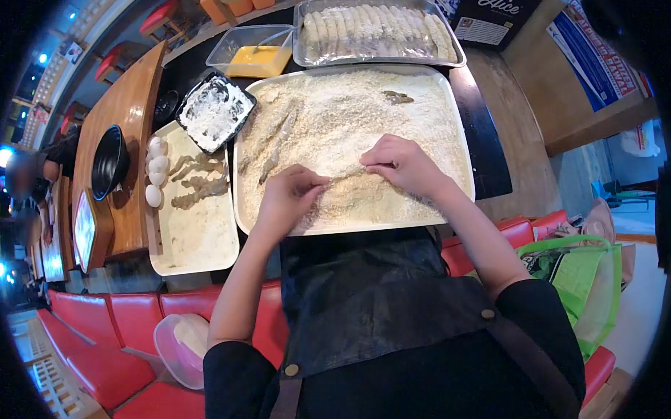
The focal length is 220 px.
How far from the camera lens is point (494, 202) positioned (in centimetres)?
108.1

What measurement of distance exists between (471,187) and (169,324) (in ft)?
2.98

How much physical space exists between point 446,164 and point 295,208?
26.3 centimetres

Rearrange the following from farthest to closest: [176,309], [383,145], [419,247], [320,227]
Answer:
[176,309], [419,247], [320,227], [383,145]

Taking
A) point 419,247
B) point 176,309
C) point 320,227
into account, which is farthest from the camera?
point 176,309

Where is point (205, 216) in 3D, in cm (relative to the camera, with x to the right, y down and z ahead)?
(-25.2, 1.1, 38.2)

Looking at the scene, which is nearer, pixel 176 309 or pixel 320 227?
pixel 320 227

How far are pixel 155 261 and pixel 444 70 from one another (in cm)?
75.2

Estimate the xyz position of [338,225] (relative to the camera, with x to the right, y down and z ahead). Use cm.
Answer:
(0.4, 2.6, 34.9)

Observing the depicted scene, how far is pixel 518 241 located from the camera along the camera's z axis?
1.644ft

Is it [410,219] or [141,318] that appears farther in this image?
[141,318]

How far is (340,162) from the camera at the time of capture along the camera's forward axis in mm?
362

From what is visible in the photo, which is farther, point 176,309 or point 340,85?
point 176,309

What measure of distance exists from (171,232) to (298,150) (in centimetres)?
33.1

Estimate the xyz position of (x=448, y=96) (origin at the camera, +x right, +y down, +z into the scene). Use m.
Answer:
(0.215, -0.218, 0.348)

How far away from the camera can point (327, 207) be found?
35.0 cm

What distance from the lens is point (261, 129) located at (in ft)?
1.24

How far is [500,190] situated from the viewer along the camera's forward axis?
1.134ft

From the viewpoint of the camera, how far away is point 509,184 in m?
0.34

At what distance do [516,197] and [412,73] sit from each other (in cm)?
123.7

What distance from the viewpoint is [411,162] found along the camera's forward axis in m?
0.29

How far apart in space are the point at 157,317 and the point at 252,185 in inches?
30.93

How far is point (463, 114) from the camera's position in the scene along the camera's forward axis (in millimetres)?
360
